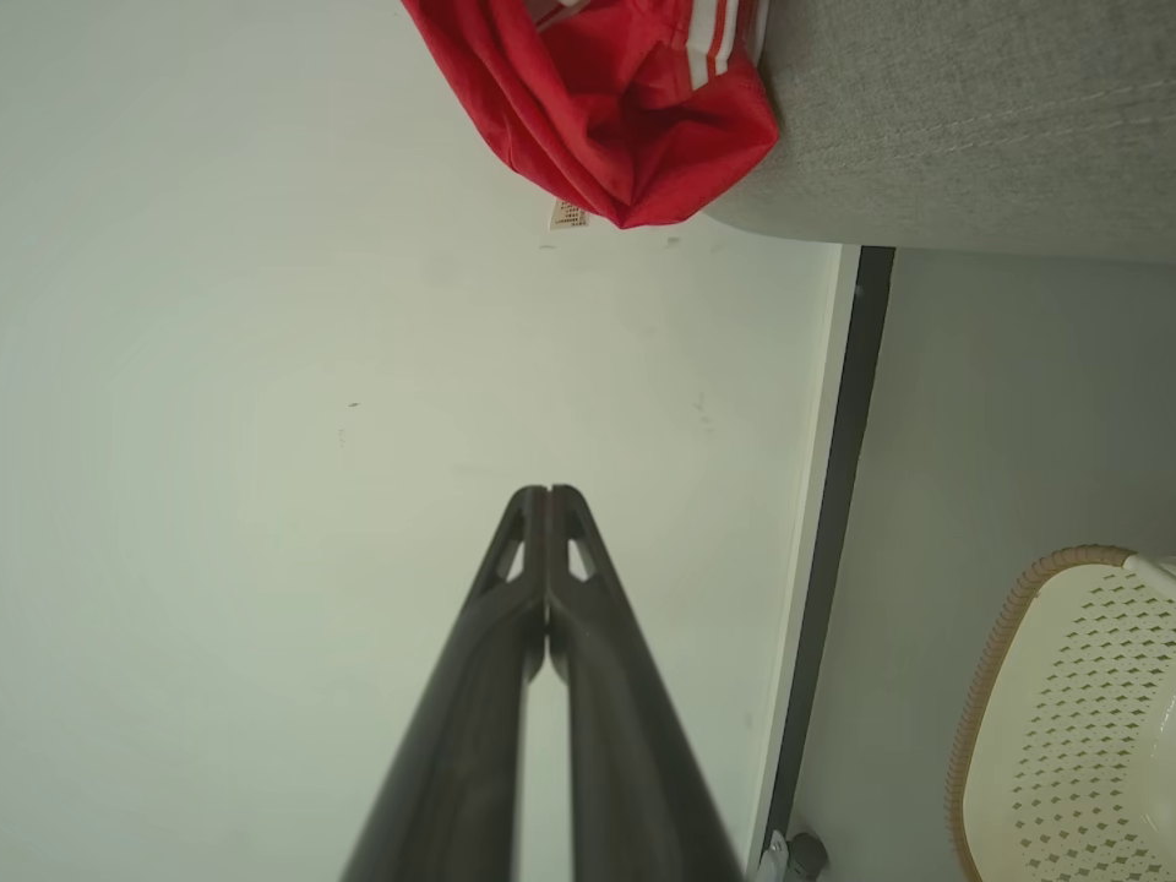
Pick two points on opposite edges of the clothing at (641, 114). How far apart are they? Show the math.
Actual span ≈ 12.9 cm
Endpoints: (468, 114), (772, 114)
Apparent span = 772 - 468 = 304 px
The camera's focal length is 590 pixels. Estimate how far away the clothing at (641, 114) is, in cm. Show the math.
Depth = focal length * actual span / apparent span = 590 * 12.9 / 304 = 25.0 cm
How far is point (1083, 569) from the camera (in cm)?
34.0
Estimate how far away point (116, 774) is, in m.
0.80
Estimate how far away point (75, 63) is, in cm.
47.4
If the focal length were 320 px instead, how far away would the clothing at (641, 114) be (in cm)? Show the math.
Depth = focal length * actual span / apparent span = 320 * 12.9 / 304 = 13.6 cm
